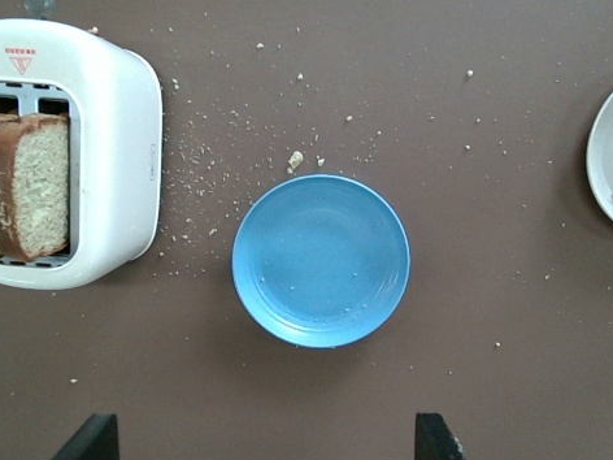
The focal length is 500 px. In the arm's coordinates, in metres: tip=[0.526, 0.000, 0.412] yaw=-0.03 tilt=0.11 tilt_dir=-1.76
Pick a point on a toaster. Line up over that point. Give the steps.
Toaster: at (24, 66)
Where the gripper would land: (297, 218)
Gap right in the picture ~ -0.208 m
Gap up in the picture ~ 0.151 m
Picture right, in the arm's axes = (cos(yaw), sin(yaw)) = (cos(-0.03), sin(-0.03)) = (1.000, -0.030)
Picture up, in the arm's axes = (-sin(yaw), cos(yaw)) = (0.030, 1.000)
Move = gap right * picture right + gap up * picture up = -0.208 * (1.000, -0.030) + 0.151 * (0.030, 1.000) = (-0.203, 0.157) m
Target = tip + move = (0.526, 0.000) + (-0.203, 0.157) = (0.323, 0.157) m
Length of the move = sqrt((-0.203)**2 + 0.157**2) = 0.257 m
Lined up before moving (within 0.02 m)? 0.257 >= 0.02, so no
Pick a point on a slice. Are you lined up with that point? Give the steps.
Slice: at (26, 176)
Where the gripper would land: (297, 218)
Gap right in the picture ~ -0.186 m
Gap up in the picture ~ 0.068 m
Picture right, in the arm's axes = (cos(yaw), sin(yaw)) = (cos(-0.03), sin(-0.03)) = (1.000, -0.030)
Picture up, in the arm's axes = (-sin(yaw), cos(yaw)) = (0.030, 1.000)
Move = gap right * picture right + gap up * picture up = -0.186 * (1.000, -0.030) + 0.068 * (0.030, 1.000) = (-0.184, 0.074) m
Target = tip + move = (0.526, 0.000) + (-0.184, 0.074) = (0.342, 0.074) m
Length of the move = sqrt((-0.184)**2 + 0.074**2) = 0.198 m
Lined up (within 0.02 m)? 0.198 >= 0.02, so no
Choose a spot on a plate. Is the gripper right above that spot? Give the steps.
Plate: at (320, 251)
Where the gripper would land: (297, 218)
Gap right in the picture ~ 0.025 m
Gap up in the picture ~ -0.039 m
Picture right, in the arm's axes = (cos(yaw), sin(yaw)) = (cos(-0.03), sin(-0.03)) = (1.000, -0.030)
Picture up, in the arm's axes = (-sin(yaw), cos(yaw)) = (0.030, 1.000)
Move = gap right * picture right + gap up * picture up = 0.025 * (1.000, -0.030) + (-0.039) * (0.030, 1.000) = (0.024, -0.040) m
Target = tip + move = (0.526, 0.000) + (0.024, -0.040) = (0.550, -0.040) m
Length of the move = sqrt(0.024**2 + (-0.040)**2) = 0.047 m
Lined up (within 0.02 m)? 0.047 >= 0.02, so no
